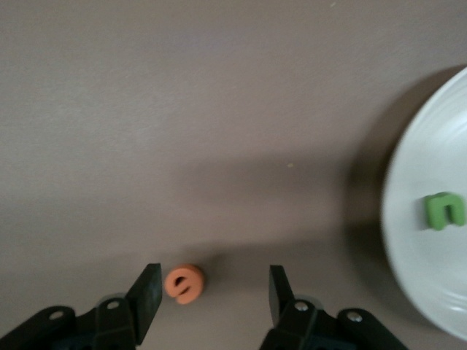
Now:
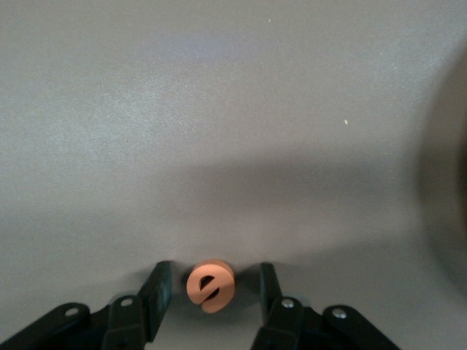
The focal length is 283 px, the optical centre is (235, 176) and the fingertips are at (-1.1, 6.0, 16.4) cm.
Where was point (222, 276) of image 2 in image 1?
[194, 278]
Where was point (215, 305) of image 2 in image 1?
[187, 298]
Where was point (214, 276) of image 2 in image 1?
[187, 277]
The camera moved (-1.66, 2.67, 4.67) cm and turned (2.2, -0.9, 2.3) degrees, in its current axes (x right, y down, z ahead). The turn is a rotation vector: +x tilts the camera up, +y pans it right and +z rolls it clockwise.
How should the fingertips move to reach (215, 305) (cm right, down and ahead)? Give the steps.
Same point in image 1: (187, 298)
Lens distortion: small
With the camera's turn undone = (187, 298) rotated by (-2.2, 0.9, -2.3) degrees = (196, 313)
Parallax in x = 196 − 215 = -19 px
Pixels from centre = 196 − 235 = -39 px
Depth = (focal length × move right − pixels from centre × move ahead) / parallax = (283 × (-1.66) − (-39) × 4.67) / (-19) = (-469.78 − (-182.13)) / (-19) = -287.65 / (-19) = 15.1 cm
Right of the camera = (x − centre x) × depth / focal length = (215 − 235) × 15.1 / 283 = -1.1 cm
Down from the camera = (y − centre y) × depth / focal length = (305 − 176) × 15.1 / 283 = 6.9 cm
From the fingertips = (right, down, depth) − fingertips = (-1.1, 6.9, 15.1) − (-1.1, 6.0, 16.4) = (0.0, 0.9, -1.3) cm
Is that point where the fingertips would close? yes
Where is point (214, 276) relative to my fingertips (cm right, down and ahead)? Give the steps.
Same point in image 1: (187, 277)
Lens distortion: small
With the camera's turn undone = (187, 277) rotated by (-2.2, 0.9, -2.3) degrees = (195, 291)
Parallax in x = 195 − 214 = -19 px
Pixels from centre = 195 − 235 = -40 px
Depth = (focal length × move right − pixels from centre × move ahead) / parallax = (283 × (-1.66) − (-40) × 4.67) / (-19) = (-469.78 − (-186.8)) / (-19) = -282.98 / (-19) = 14.9 cm
Right of the camera = (x − centre x) × depth / focal length = (214 − 235) × 14.9 / 283 = -1.1 cm
Down from the camera = (y − centre y) × depth / focal length = (276 − 176) × 14.9 / 283 = 5.3 cm
From the fingertips = (right, down, depth) − fingertips = (-1.1, 5.3, 14.9) − (-1.1, 6.0, 16.4) = (0.0, -0.7, -1.5) cm
Is that point where the fingertips would close? yes
